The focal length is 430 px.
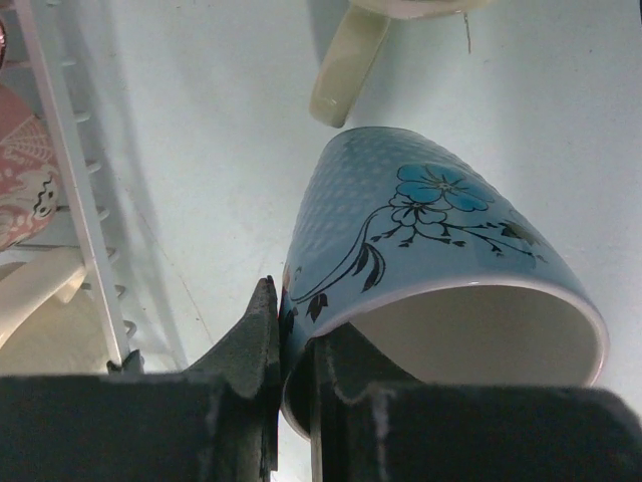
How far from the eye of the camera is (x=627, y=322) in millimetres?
254

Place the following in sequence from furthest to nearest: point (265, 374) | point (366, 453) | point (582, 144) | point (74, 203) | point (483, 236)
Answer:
point (582, 144) → point (74, 203) → point (483, 236) → point (265, 374) → point (366, 453)

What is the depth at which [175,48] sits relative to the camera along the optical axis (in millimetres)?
222

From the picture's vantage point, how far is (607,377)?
270mm

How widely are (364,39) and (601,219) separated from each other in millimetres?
168

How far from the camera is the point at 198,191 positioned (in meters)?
0.254

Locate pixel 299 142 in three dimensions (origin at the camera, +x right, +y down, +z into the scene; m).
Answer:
(-0.012, -0.053, 0.234)

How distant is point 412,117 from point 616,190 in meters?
0.110

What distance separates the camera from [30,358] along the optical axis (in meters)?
0.187

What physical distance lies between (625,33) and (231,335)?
0.216 metres

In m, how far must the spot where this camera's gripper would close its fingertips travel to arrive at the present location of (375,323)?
0.031

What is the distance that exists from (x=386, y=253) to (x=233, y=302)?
19.9cm

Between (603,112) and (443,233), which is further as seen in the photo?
(603,112)

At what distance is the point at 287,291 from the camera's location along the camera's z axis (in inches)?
4.58

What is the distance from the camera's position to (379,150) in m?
0.145

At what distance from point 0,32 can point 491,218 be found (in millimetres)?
212

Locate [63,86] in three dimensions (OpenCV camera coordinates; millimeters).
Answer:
(-109, -65, 178)

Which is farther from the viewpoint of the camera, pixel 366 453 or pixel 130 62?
pixel 130 62

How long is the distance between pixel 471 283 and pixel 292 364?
0.041 meters

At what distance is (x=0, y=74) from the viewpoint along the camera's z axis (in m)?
0.193

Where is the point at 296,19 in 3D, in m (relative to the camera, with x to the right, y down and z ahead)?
(-0.012, -0.108, 0.210)

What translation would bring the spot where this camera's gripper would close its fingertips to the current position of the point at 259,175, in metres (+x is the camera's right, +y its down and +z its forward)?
(-0.027, -0.054, 0.096)

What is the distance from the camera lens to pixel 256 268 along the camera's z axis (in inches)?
10.65

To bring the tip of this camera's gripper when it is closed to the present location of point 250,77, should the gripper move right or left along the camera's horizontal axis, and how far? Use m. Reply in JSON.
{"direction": "left", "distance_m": 0.029}

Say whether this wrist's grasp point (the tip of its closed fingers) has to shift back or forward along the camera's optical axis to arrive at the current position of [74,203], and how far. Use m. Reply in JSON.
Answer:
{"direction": "forward", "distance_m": 0.043}

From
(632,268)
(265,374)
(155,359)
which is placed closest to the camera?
(265,374)

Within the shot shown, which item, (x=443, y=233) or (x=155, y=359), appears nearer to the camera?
(x=443, y=233)
